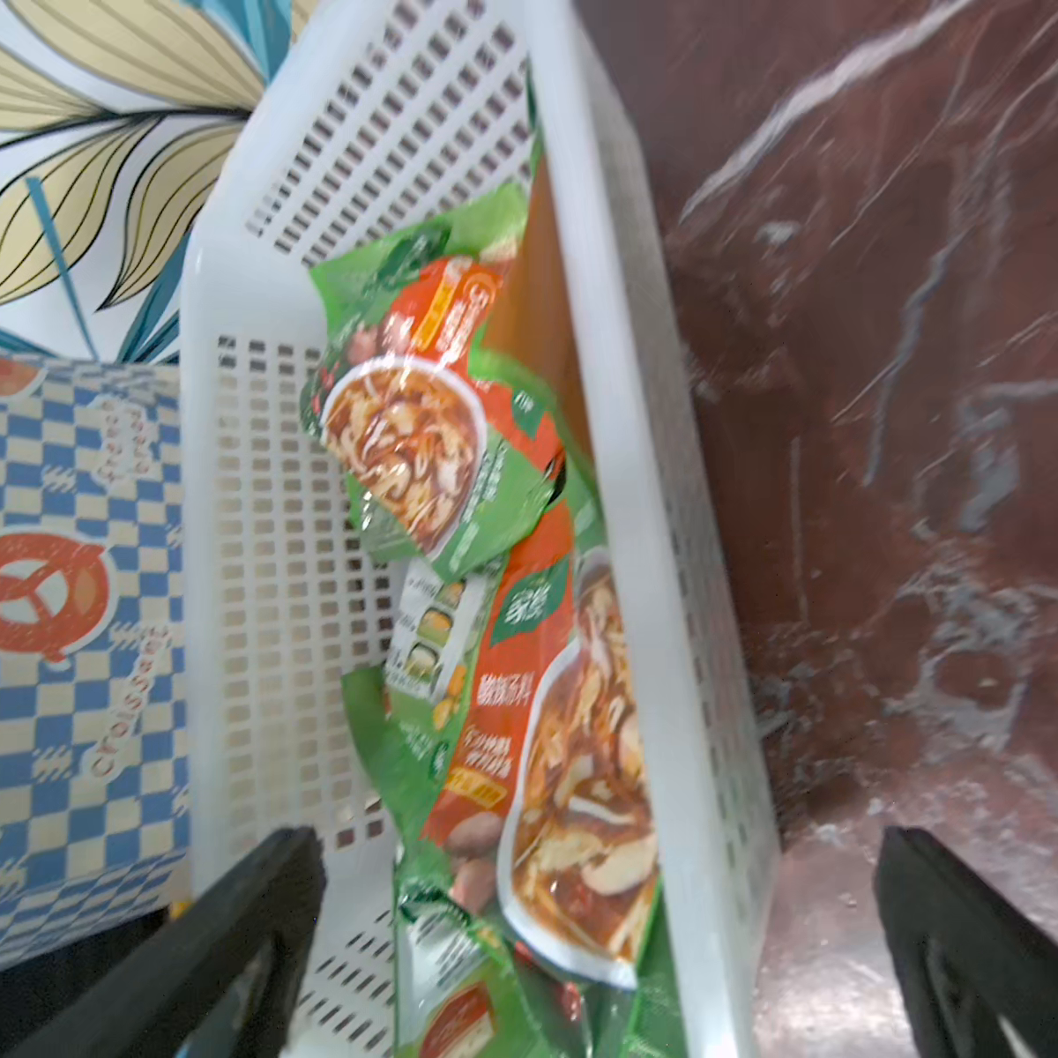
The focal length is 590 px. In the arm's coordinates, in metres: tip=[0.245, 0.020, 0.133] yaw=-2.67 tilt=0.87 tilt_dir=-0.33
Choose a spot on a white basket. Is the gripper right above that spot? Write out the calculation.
White basket: at (389, 122)
Where the gripper would land: (671, 821)
Gap right in the image ≈ -0.154 m
Gap up in the image ≈ 0.224 m
Image right, in the arm's axes = (cos(yaw), sin(yaw)) = (cos(-2.67), sin(-2.67)) = (-0.891, -0.454)
Image up, in the arm's axes = (-sin(yaw), cos(yaw)) = (0.454, -0.891)
Move = gap right × image right + gap up × image up = -0.154 × (-0.891, -0.454) + 0.224 × (0.454, -0.891) = (0.239, -0.130) m
New position = tip + move = (0.245, 0.020) + (0.239, -0.130) = (0.484, -0.110) m
Length of the move = √(0.239² + (-0.130)²) = 0.272 m
Lined up (within 0.02 m)? 0.272 ≥ 0.02, so no
